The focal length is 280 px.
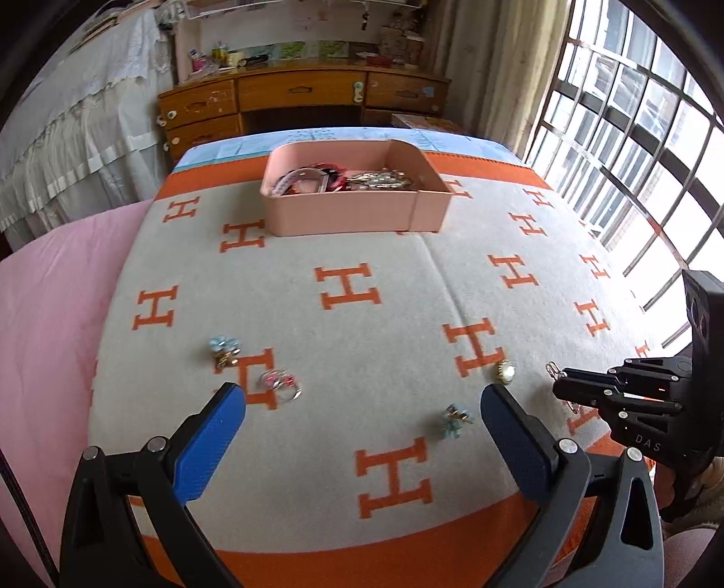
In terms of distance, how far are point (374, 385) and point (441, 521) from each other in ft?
0.34

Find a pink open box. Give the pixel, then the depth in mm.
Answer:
[349, 213], 245 mm

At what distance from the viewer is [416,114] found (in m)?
0.94

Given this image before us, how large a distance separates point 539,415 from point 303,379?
18.0 cm

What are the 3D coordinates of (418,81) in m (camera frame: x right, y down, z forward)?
(0.228, -0.881, 0.806)

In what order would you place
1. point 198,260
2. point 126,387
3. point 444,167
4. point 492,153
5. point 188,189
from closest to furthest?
1. point 126,387
2. point 198,260
3. point 188,189
4. point 444,167
5. point 492,153

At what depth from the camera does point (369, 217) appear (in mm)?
252

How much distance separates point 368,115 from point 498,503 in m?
1.20

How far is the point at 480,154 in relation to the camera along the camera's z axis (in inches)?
17.07

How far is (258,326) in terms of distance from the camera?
0.652ft

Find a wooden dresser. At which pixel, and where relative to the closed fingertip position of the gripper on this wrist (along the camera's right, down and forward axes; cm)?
[308,97], offset (-19.7, -82.7, 69.6)

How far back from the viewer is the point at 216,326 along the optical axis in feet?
0.64

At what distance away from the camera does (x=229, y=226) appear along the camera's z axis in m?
0.26

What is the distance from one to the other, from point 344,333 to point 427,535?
0.501ft

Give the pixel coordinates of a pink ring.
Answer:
(281,385)

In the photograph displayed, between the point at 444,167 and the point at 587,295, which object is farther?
the point at 444,167

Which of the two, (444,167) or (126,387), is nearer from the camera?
(126,387)

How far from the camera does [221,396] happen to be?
9.1 centimetres

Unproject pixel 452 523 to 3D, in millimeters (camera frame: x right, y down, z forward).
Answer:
(58, 136, 128)

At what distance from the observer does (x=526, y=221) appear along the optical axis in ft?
1.03
